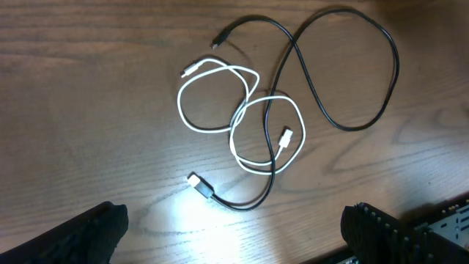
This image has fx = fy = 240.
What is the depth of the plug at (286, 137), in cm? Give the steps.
True size: about 2.8 cm
Endpoints: (281, 147), (290, 130)
Size in pixels = sqrt((290 - 281)^2 + (147 - 130)^2) = 19 px
Depth = focal length * true size / size in pixels = 240 * 2.8 / 19 = 35.4 cm
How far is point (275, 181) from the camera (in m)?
0.363
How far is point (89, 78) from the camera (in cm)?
27.2
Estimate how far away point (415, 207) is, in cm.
45.9
